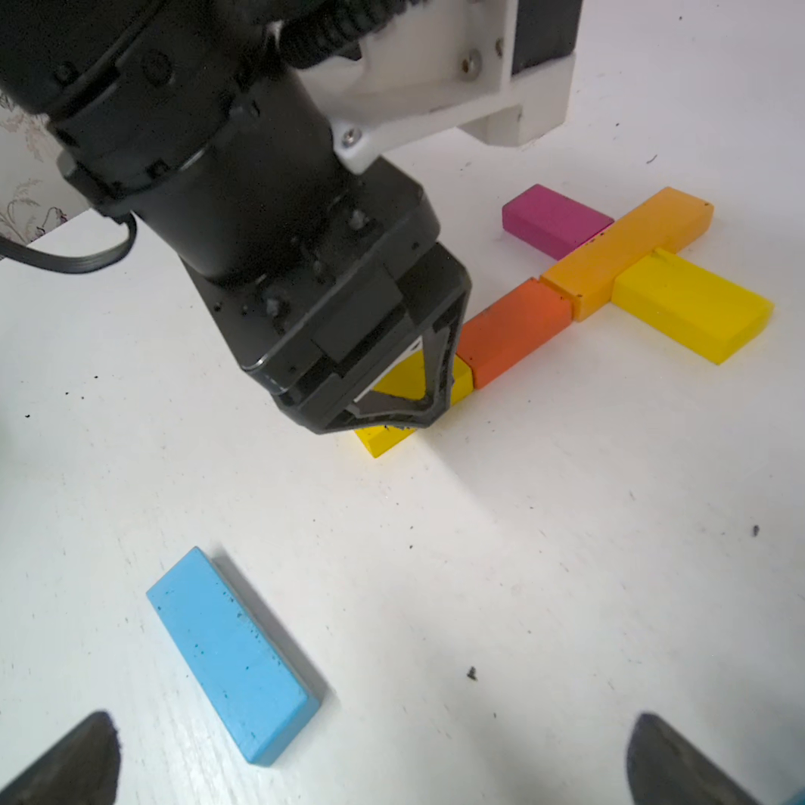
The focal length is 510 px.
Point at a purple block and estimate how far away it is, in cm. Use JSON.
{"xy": [546, 219], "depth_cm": 29.5}
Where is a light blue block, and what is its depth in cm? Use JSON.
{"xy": [259, 694], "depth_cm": 18.6}
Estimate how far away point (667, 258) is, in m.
0.254
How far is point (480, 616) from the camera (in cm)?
19.4
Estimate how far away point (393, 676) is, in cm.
19.1
